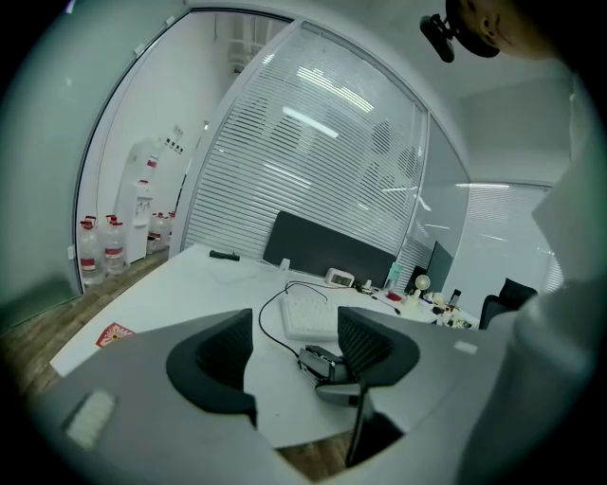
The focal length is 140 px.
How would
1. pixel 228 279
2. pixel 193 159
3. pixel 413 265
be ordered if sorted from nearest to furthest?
pixel 228 279 < pixel 193 159 < pixel 413 265

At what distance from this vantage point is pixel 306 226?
626 millimetres

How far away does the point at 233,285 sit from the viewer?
38.1 centimetres

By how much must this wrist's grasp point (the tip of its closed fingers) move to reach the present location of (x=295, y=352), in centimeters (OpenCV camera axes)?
(-2.0, 15.7, 11.8)

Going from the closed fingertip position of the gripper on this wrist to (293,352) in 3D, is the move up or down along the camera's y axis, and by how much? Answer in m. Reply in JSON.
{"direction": "down", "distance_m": 0.158}

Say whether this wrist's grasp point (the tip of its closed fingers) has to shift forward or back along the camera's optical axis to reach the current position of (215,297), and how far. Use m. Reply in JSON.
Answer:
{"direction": "forward", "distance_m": 0.189}

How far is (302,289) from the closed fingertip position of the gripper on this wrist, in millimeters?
431

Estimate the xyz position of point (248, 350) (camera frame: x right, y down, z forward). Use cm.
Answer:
(-3.6, 7.3, 7.8)

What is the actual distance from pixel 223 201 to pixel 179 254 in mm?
277

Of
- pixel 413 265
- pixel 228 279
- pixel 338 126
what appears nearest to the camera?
pixel 228 279

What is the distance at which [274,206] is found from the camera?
0.624 metres

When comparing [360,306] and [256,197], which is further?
[256,197]

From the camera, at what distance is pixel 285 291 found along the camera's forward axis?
0.464 meters

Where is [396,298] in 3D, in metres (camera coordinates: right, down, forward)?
(0.587, 0.358, 0.753)

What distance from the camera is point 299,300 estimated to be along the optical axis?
0.381 metres

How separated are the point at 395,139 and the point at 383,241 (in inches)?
28.07

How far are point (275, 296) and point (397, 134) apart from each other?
1236 millimetres

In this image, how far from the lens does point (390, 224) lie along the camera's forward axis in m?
0.846

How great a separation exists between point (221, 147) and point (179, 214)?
0.336 m

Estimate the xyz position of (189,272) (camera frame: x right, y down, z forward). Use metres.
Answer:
(-0.319, 0.089, 0.341)

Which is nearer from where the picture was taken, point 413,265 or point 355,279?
point 355,279

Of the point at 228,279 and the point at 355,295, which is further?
the point at 355,295

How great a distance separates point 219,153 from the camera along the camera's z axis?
0.508 m

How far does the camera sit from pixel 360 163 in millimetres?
708

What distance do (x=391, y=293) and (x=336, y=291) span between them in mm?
459

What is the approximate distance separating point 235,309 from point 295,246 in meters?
0.383

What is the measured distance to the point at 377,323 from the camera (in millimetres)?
60
